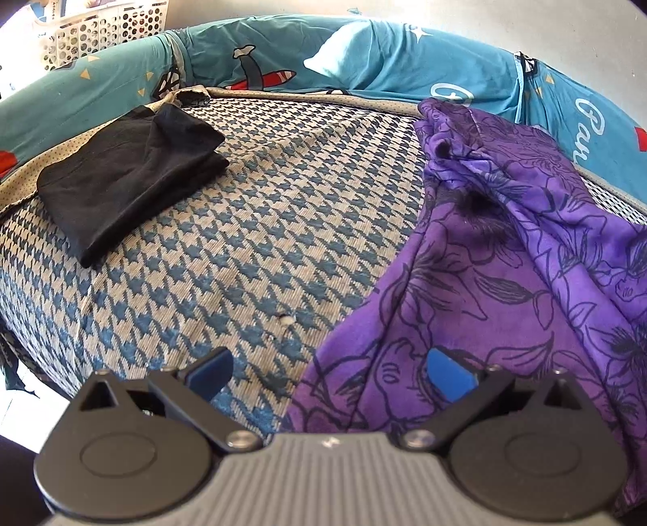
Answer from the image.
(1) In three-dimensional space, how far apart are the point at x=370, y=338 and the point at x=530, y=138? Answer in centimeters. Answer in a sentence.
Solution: The point at x=370, y=338 and the point at x=530, y=138 are 42 cm apart.
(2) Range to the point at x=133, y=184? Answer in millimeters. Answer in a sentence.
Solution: Along the camera's viewing axis, the point at x=133, y=184 is 225 mm out.
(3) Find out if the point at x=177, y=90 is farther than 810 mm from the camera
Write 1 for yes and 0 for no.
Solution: 0
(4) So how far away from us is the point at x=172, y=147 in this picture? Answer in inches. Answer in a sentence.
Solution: Relative to the camera, the point at x=172, y=147 sits at a depth of 10 in.
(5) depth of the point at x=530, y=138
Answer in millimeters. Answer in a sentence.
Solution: From the lens, the point at x=530, y=138 is about 348 mm away.
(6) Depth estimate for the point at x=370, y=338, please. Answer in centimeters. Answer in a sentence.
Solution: The z-distance from the camera to the point at x=370, y=338 is 16 cm.
